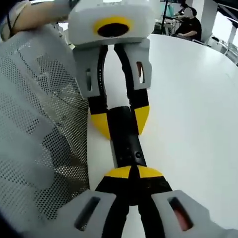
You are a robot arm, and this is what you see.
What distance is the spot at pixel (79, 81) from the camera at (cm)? roughly 11.6 cm
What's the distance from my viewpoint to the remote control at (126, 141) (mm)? roughly 146 mm
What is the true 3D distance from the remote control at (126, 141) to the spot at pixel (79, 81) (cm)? roughly 10.2 cm
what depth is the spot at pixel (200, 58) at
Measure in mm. roughly 318 mm
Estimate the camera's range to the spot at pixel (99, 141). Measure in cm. roughly 16.1 cm
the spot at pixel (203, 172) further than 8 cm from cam yes
